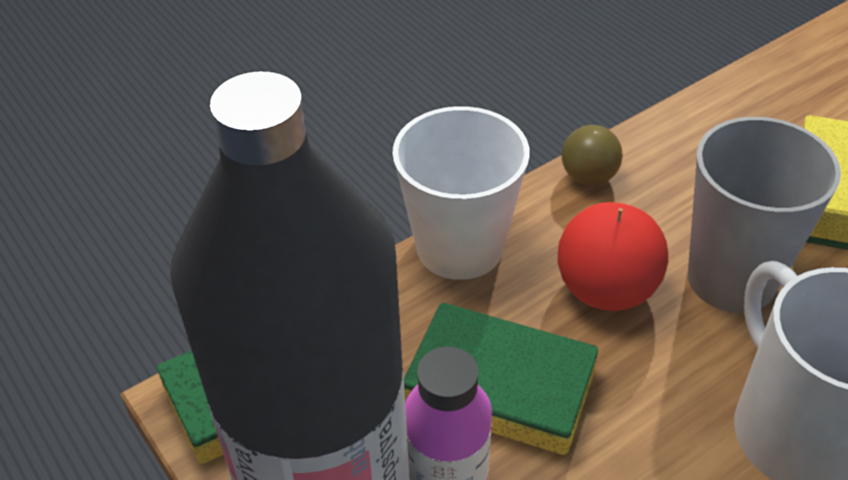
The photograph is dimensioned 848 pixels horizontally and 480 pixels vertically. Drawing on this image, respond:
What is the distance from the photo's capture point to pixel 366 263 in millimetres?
377

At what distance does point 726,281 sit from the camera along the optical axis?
64.6 cm

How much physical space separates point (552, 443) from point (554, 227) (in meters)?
0.185

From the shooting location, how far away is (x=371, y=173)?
5.986 ft

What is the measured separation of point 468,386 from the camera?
494mm

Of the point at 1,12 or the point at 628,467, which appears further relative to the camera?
the point at 1,12

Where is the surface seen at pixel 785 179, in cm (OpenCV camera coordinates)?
(23.3, -3.9, 65.3)

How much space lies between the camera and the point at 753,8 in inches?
84.63

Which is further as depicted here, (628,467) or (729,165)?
(729,165)

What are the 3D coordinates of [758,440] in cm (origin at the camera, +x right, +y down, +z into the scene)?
(19.1, 11.4, 57.8)

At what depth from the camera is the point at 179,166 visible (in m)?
1.847

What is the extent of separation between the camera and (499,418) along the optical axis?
59.6cm

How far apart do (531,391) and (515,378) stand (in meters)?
0.013

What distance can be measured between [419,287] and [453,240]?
0.170 ft

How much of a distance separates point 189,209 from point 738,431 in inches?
52.10

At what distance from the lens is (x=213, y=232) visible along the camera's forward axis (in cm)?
36.1

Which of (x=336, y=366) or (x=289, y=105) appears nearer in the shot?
(x=289, y=105)
